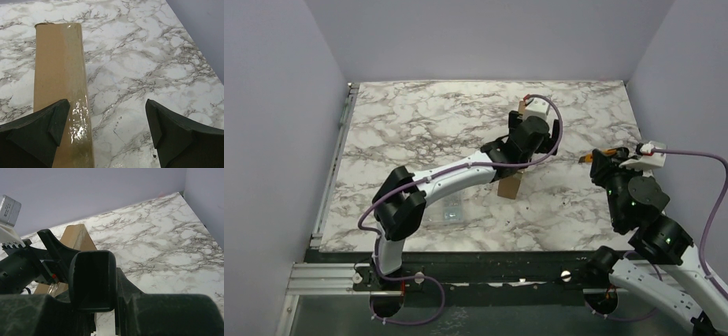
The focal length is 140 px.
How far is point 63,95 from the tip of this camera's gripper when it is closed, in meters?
0.05

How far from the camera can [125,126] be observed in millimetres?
346

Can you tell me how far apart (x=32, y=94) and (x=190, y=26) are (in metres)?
0.58

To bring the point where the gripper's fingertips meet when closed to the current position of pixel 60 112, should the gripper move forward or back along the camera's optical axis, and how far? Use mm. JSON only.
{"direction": "back", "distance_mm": 19}

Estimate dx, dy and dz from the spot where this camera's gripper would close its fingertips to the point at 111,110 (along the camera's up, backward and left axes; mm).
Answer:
(-44, -204, -1)

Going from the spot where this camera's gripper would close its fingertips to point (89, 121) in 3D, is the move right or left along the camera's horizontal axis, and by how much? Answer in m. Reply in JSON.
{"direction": "left", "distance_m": 0.021}

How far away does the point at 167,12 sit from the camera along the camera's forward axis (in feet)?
1.72

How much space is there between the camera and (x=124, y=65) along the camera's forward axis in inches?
15.96

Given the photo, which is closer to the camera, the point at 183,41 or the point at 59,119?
the point at 59,119

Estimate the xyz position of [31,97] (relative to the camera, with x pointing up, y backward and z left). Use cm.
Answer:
(-2.7, -32.7, 19.6)

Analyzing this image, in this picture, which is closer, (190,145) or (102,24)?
(190,145)

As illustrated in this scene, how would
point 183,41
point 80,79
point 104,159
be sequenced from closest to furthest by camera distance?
point 80,79, point 104,159, point 183,41

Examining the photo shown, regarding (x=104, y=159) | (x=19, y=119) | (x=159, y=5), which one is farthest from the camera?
(x=159, y=5)

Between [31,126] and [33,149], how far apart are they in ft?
0.05

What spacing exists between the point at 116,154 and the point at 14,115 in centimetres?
24.9

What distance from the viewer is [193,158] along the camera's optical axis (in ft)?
0.22

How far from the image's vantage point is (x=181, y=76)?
431 millimetres

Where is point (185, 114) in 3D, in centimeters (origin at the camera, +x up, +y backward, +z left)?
(-8.3, -38.9, -20.7)

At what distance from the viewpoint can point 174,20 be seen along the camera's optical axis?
20.23 inches

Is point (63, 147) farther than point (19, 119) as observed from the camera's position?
Yes

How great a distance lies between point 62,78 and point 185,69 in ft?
1.34

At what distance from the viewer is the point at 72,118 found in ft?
0.51

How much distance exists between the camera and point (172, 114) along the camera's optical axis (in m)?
0.10

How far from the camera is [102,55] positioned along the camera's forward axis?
1.323ft

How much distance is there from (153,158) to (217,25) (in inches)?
17.81

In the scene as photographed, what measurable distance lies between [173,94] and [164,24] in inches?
10.47

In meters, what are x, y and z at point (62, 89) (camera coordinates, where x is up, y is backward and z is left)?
(-0.005, -0.164, 0.061)
